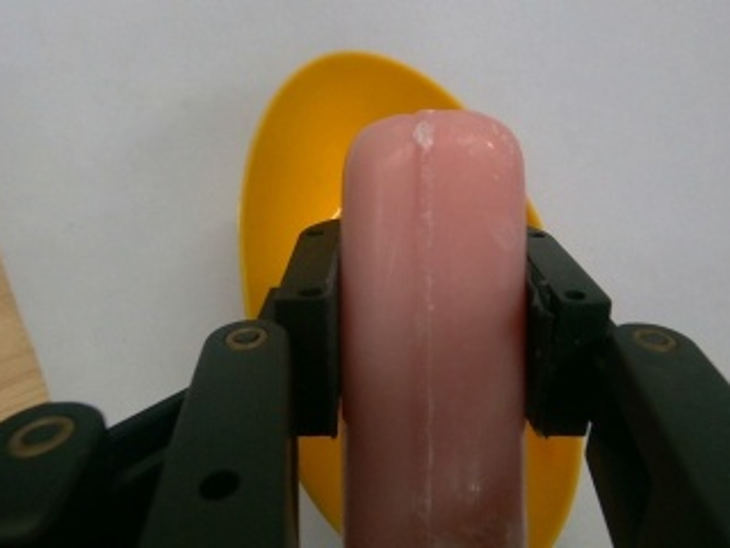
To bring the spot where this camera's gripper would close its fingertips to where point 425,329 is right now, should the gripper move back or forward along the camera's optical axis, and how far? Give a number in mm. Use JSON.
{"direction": "back", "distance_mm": 39}

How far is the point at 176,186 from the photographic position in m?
0.169

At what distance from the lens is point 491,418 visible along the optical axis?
69 millimetres

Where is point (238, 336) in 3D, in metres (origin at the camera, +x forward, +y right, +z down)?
(0.077, -0.019, 0.010)

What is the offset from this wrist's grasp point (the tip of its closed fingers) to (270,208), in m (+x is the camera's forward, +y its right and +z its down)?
(0.011, -0.033, -0.011)

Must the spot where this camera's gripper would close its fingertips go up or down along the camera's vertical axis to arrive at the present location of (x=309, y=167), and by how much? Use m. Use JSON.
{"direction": "up", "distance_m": 0.022}

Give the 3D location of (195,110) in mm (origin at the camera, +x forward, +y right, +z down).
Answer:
(172, -58, -56)

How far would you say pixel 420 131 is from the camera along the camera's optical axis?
0.225 feet

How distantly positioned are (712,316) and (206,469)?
0.597ft

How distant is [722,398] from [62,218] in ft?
0.599

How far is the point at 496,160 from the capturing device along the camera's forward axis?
6.9 cm

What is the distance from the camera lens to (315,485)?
106mm

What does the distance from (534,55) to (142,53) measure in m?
0.140

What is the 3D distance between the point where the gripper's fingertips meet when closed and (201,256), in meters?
0.087

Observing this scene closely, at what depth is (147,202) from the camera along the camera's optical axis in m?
0.168

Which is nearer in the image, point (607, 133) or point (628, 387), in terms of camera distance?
point (628, 387)

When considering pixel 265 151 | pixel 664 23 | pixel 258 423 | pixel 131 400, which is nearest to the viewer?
pixel 258 423

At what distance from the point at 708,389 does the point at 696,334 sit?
0.427ft

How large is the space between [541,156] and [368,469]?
0.139 meters

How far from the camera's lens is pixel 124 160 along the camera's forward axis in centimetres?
17.0

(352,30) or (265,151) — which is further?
(352,30)

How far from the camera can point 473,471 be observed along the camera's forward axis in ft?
0.220

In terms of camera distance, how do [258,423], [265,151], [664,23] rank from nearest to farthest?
[258,423], [265,151], [664,23]

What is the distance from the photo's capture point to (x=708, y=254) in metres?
0.172

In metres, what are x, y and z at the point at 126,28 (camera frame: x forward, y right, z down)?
(0.175, -0.083, -0.085)

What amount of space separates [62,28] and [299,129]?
11.3 centimetres

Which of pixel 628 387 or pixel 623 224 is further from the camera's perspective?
pixel 623 224
